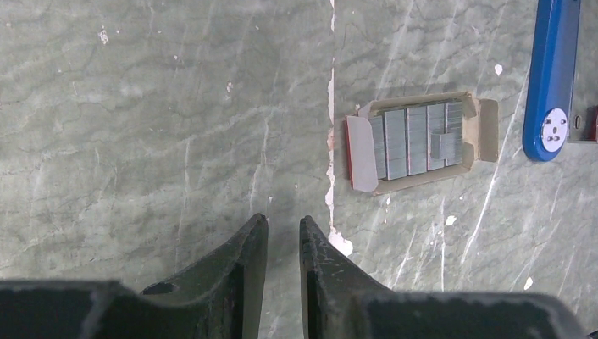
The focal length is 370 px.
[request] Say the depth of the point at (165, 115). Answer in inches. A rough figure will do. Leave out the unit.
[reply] 5
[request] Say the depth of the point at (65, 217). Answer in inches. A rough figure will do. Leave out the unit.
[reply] 5
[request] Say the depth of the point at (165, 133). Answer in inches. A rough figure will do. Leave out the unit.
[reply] 5
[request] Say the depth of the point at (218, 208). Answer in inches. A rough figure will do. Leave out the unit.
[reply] 6
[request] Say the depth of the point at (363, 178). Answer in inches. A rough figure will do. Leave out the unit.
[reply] 6
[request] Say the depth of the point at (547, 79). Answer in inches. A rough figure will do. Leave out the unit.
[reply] 9
